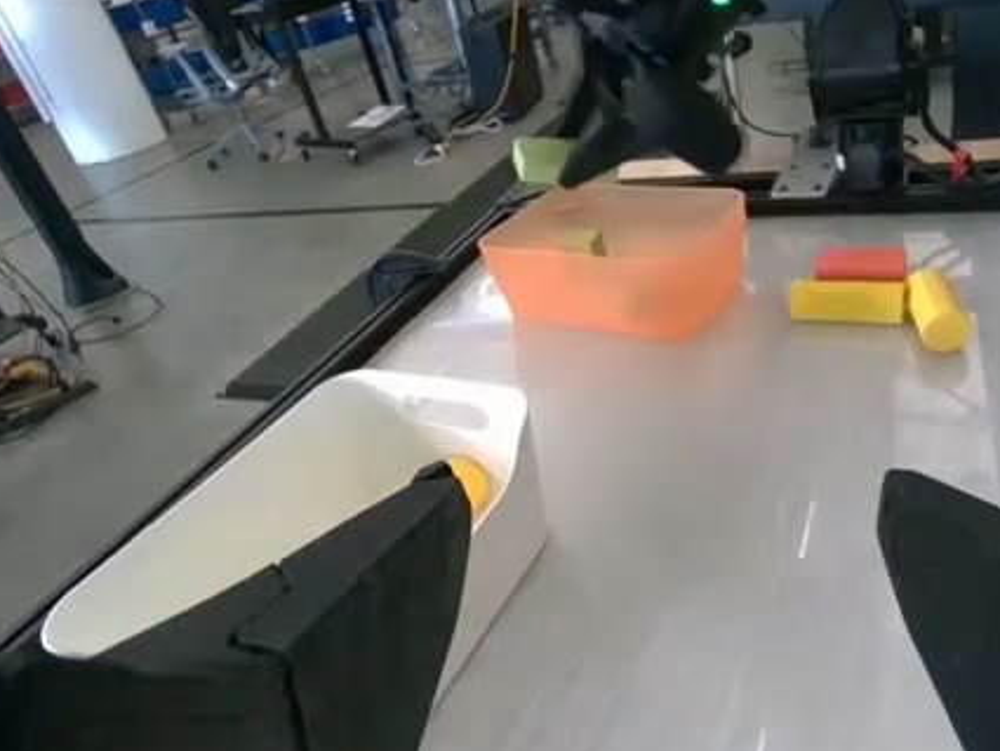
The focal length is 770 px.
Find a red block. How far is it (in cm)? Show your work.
Location: (845, 264)
Edge pixels: (815, 264), (904, 264)
Span in the image = 904 - 815 = 89 px
Physical span ≈ 6.2 cm
Depth = focal length * physical span / span in the image = 770 * 6.2 / 89 = 53.6 cm
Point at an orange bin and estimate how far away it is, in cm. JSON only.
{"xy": [645, 290], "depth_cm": 55.8}
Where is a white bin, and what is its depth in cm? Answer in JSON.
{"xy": [380, 422], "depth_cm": 44.6}
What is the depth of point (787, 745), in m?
0.296
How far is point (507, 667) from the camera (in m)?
0.351
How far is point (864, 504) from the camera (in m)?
0.396
